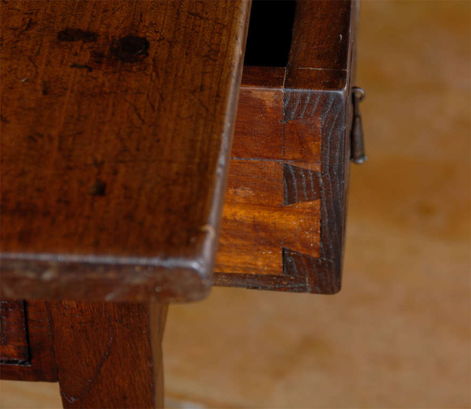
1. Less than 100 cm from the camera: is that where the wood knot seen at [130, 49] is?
yes
